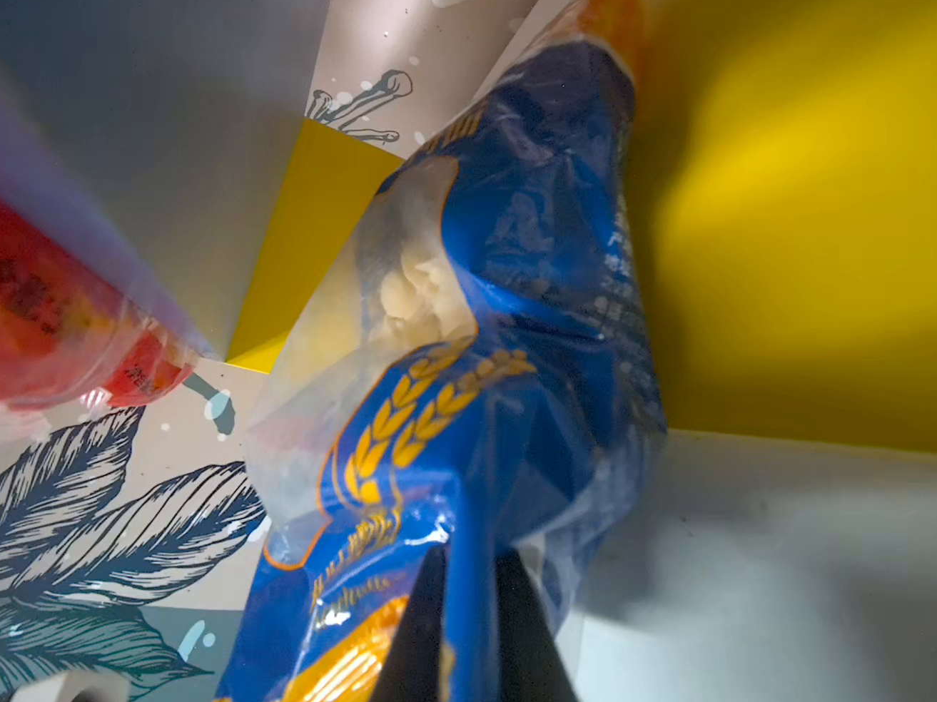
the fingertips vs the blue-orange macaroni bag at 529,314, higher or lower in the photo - lower
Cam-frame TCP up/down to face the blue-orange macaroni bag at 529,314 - up
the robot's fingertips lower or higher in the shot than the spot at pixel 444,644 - higher
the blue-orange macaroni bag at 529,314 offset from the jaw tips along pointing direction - 1.6 inches
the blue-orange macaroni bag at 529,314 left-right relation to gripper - right
